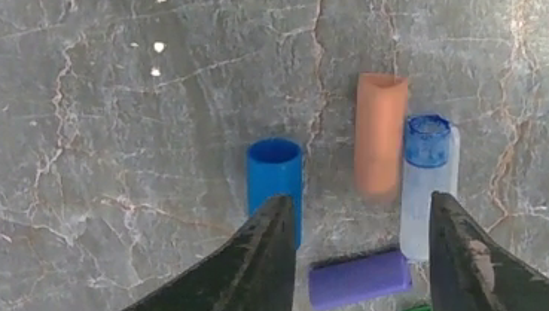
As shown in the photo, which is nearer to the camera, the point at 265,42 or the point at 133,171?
the point at 265,42

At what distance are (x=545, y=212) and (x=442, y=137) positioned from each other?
0.143 feet

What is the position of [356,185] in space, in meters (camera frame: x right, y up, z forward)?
(0.024, -0.008, 0.183)

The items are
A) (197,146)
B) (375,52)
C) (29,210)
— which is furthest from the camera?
(29,210)

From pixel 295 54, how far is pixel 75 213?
8.7 cm

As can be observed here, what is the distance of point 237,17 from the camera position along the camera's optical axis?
16.6cm

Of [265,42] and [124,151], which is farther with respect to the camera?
[124,151]

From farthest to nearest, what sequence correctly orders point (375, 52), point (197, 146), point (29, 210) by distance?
point (29, 210), point (197, 146), point (375, 52)

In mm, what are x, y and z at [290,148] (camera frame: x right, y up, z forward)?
(5, 2, 178)

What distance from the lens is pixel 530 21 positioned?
0.504 feet

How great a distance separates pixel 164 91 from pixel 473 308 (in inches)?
4.66

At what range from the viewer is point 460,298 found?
91 millimetres

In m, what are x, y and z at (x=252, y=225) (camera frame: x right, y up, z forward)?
(-0.004, -0.013, 0.125)

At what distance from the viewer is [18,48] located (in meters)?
0.181

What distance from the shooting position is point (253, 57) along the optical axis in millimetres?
171

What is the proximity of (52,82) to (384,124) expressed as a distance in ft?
0.299

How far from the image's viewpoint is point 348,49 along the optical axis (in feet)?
0.543

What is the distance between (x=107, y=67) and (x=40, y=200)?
51 mm

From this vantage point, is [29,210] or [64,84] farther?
[29,210]

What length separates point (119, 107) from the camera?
185 mm

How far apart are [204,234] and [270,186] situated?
1.45 inches

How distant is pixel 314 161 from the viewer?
18.3cm

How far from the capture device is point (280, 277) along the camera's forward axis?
11.9cm
